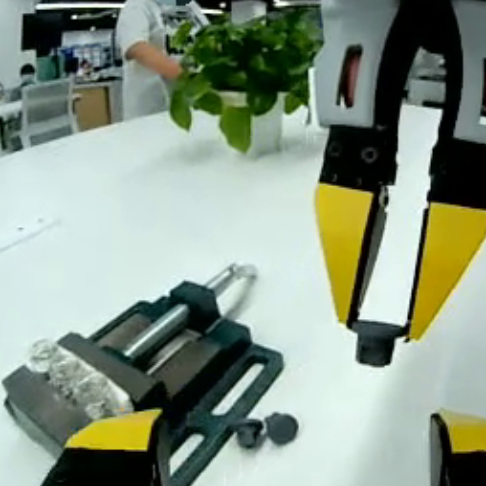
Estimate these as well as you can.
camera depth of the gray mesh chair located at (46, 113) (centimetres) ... 261.0
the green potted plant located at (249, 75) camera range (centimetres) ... 69.4
